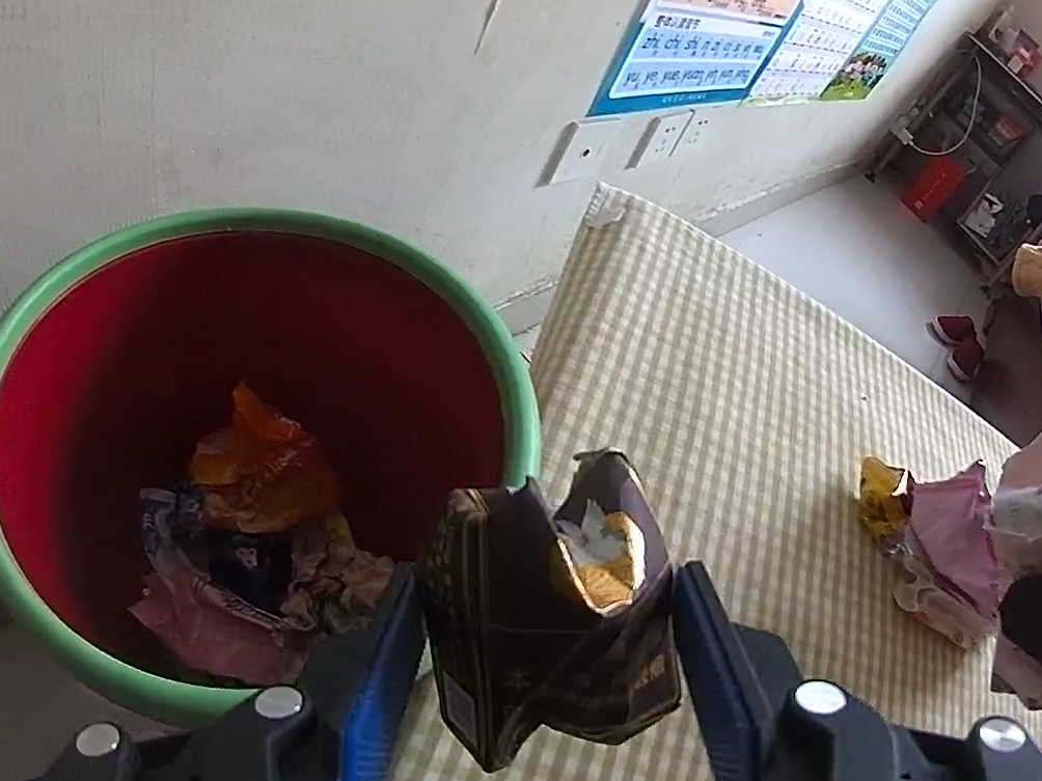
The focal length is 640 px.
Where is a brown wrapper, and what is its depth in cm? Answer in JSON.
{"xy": [547, 630], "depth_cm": 9.4}
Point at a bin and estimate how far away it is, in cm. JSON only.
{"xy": [120, 359], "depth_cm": 29.1}
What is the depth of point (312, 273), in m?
0.317
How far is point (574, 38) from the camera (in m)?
0.515
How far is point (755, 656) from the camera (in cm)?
8.6
